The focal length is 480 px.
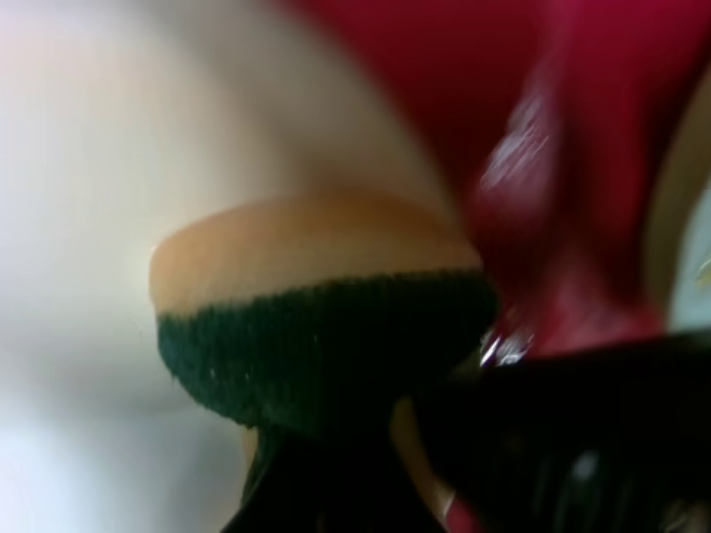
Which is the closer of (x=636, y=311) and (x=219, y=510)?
(x=219, y=510)

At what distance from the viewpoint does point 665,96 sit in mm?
129

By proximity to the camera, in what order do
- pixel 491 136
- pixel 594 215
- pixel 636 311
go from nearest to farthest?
pixel 491 136, pixel 594 215, pixel 636 311

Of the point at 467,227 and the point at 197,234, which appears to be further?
the point at 467,227

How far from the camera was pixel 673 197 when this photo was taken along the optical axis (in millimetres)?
145

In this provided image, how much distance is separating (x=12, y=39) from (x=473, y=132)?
0.09 m

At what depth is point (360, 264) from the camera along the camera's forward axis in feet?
0.28

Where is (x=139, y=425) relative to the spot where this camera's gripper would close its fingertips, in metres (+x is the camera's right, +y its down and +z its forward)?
(-0.043, 0.001, 0.009)

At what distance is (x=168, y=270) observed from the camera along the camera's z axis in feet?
0.29

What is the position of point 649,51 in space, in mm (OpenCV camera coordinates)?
(73, -54, 121)

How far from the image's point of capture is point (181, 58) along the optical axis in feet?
0.26

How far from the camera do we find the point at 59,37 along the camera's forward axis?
7.0cm

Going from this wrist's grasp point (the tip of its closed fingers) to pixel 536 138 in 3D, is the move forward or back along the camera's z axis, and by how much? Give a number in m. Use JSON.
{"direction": "forward", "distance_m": 0.023}

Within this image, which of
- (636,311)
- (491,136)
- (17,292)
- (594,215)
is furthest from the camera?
(636,311)

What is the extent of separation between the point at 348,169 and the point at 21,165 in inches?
2.28

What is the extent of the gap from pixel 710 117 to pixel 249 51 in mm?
131

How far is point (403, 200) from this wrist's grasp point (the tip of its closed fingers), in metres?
0.05

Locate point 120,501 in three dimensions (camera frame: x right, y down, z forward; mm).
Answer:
(-53, 53, 106)

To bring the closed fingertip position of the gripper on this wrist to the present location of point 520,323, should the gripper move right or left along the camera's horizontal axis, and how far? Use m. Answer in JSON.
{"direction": "right", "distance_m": 0.052}

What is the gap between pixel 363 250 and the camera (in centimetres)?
8.8

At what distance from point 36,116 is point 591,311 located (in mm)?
153

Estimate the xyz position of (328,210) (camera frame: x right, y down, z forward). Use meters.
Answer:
(-0.005, -0.011, 0.094)

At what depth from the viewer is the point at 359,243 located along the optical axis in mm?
89

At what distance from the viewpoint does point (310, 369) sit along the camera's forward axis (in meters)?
0.08

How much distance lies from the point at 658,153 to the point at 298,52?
0.354 ft

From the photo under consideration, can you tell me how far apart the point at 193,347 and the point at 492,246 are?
0.08 m

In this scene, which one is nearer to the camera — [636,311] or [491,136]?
[491,136]
